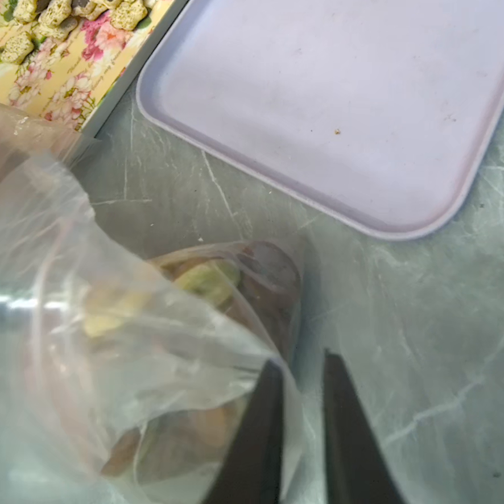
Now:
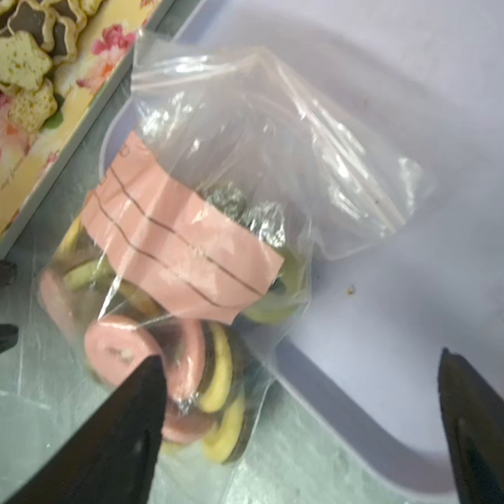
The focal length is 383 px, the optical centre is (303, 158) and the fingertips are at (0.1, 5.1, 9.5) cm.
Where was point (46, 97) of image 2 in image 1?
[139, 5]
